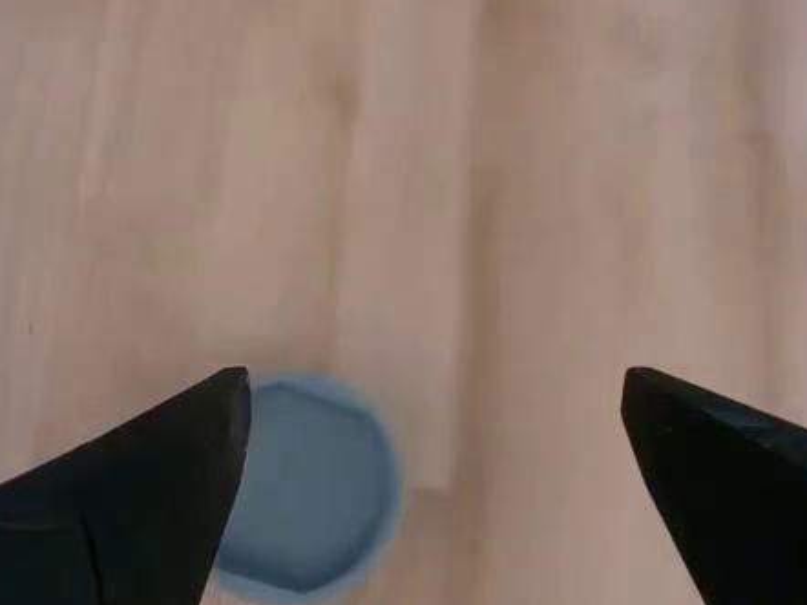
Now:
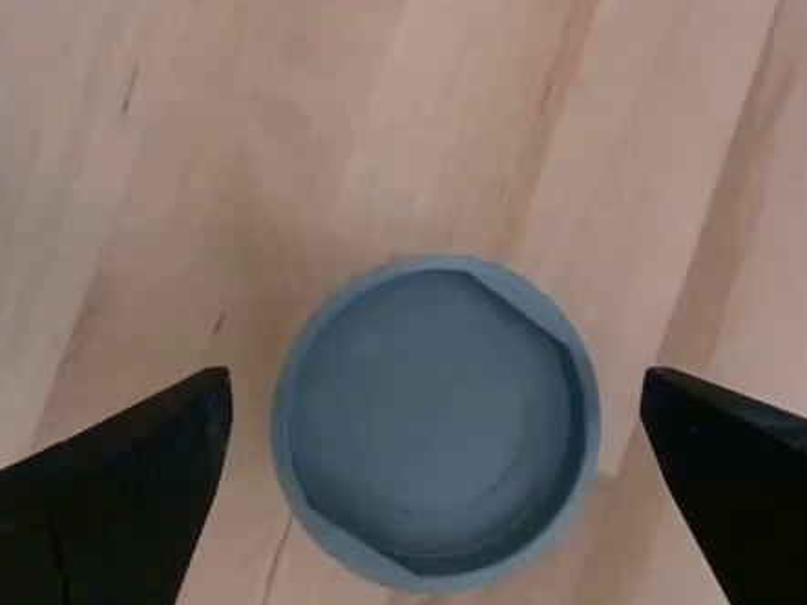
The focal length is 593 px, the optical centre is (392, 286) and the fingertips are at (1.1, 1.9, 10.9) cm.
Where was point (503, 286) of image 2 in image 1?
[312, 386]
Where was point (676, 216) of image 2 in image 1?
[439, 299]
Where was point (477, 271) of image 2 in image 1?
[290, 377]
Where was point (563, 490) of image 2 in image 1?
[379, 518]
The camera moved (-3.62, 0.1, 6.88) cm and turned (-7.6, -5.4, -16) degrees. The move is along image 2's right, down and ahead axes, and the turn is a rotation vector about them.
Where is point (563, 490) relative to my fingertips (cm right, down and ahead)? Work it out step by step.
In image 1: (379, 518)
Lens distortion: small
Without the rotation = (379, 518) rotated by (7.6, 5.4, 16) degrees = (384, 427)
Disparity in x = 384 - 563 = -179 px
Pixels from centre = 384 - 392 = -8 px
Depth = (focal length × move right - pixels from centre × move ahead) / disparity = (593 × (-3.62) - (-8) × 6.88) / (-179) = (-2146.66 - (-55.04)) / (-179) = -2091.62 / (-179) = 11.7 cm
Right of the camera = (x - centre x) × depth / focal length = (563 - 392) × 11.7 / 593 = 3.4 cm
Down from the camera = (y - centre y) × depth / focal length = (490 - 286) × 11.7 / 593 = 4.0 cm
Offset = (right, down, depth) - fingertips = (3.4, 4.0, 11.7) - (1.1, 1.9, 10.9) = (2.3, 2.1, 0.8) cm
Would closing now pinch that exact spot? no
